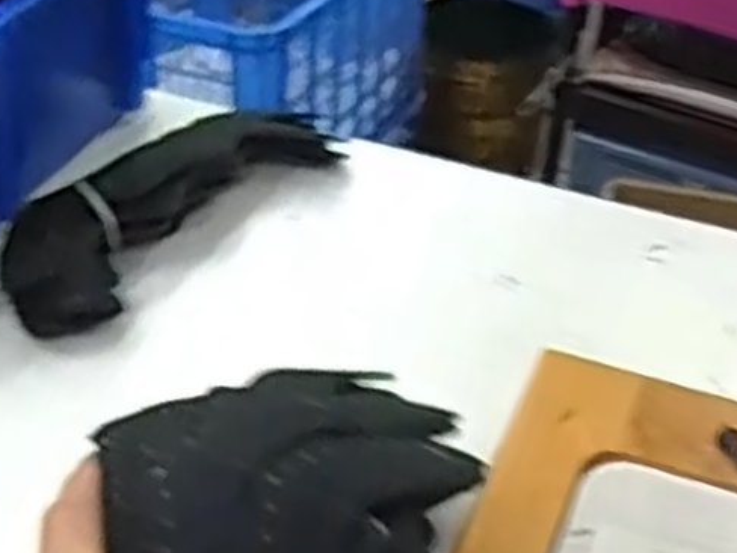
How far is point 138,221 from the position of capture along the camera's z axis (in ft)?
1.98

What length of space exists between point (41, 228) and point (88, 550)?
0.28 m

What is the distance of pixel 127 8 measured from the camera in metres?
0.69

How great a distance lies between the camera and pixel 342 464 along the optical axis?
1.227 ft

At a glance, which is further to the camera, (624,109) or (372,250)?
(624,109)

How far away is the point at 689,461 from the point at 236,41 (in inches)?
42.40

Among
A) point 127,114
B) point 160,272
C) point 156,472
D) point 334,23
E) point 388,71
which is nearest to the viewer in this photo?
point 156,472

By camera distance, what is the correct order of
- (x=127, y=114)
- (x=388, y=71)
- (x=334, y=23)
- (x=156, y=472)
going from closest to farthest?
1. (x=156, y=472)
2. (x=127, y=114)
3. (x=334, y=23)
4. (x=388, y=71)

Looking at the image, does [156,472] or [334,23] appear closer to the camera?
[156,472]

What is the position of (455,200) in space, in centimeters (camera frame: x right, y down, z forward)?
(5.1, -4.5, 69.7)

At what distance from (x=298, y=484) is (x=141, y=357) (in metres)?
0.21

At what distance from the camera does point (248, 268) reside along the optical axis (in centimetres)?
62.6

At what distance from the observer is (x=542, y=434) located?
0.47 meters

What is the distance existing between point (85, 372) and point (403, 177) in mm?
248

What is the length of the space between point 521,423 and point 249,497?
6.32 inches

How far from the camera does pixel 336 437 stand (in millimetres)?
386

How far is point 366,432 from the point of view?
397 mm

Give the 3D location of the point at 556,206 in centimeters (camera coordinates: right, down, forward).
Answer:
(11.1, -4.1, 69.8)

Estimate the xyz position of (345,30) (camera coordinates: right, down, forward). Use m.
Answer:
(-0.032, -0.339, 1.639)

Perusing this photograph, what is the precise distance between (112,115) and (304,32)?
0.83m

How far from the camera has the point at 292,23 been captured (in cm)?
147.0

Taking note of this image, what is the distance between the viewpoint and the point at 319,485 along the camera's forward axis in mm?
364

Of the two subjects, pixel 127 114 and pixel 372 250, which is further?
pixel 127 114
